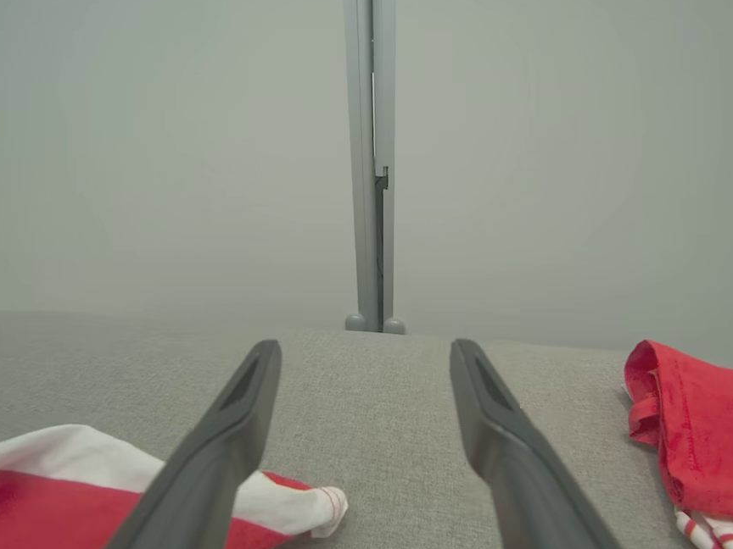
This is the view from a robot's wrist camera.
Could you estimate how far pixel <221, 5> is from the camera?
=> About 65.5 centimeters
Out of pixel <584, 427> and pixel <456, 47>, which is closer in?
=> Pixel <584, 427>
Check which of pixel <311, 58> and pixel <135, 394> is farther from the camera.
=> Pixel <311, 58>
From the camera's point of view, is pixel <204, 461> or pixel <108, 72> farther away?
=> Pixel <108, 72>
Quick check: how far is pixel <135, 394> from pixel <108, 72>?
=> About 64.9 centimeters
